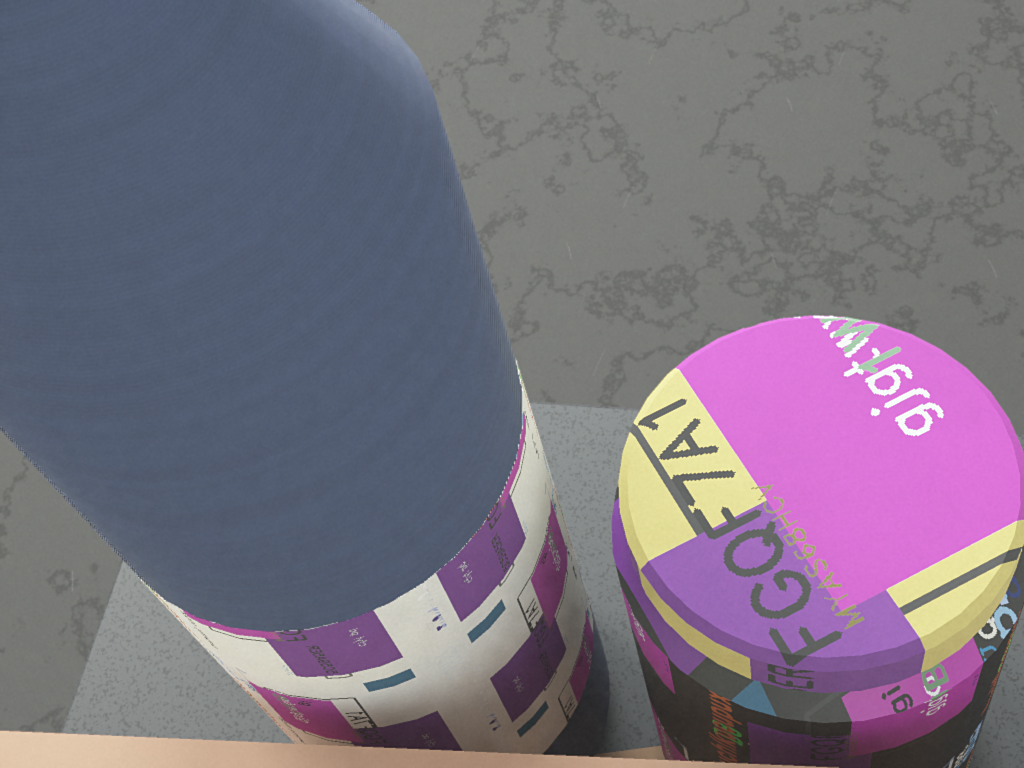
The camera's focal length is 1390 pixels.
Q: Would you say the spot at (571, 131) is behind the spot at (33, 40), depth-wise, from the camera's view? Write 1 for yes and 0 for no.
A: 1
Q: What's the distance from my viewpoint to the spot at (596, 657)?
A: 374 millimeters
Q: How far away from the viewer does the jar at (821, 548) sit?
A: 264 millimeters
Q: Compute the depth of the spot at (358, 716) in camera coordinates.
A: 296 millimeters
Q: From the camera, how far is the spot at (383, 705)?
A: 292 millimeters
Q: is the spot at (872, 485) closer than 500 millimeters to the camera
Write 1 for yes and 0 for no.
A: 1
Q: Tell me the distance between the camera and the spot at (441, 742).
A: 316 millimeters
